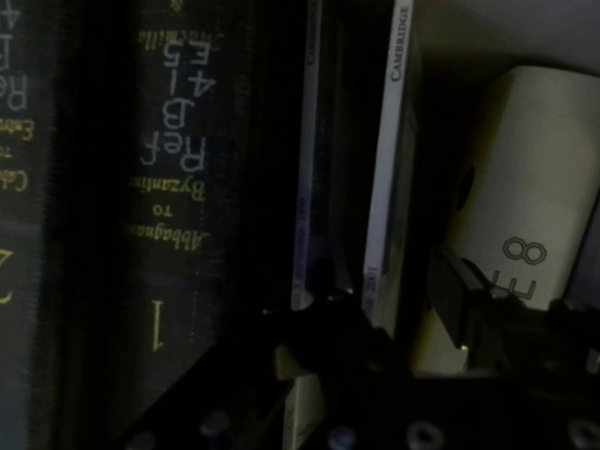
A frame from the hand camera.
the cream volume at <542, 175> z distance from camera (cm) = 15.4
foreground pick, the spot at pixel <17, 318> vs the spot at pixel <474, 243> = spot at pixel <17, 318>
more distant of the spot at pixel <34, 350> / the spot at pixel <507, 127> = spot at pixel <507, 127>
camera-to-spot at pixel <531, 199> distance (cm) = 15.6
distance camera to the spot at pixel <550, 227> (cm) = 15.4
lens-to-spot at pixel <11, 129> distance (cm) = 12.5
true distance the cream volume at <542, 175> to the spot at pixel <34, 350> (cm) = 17.6
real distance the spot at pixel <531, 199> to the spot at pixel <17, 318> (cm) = 17.4
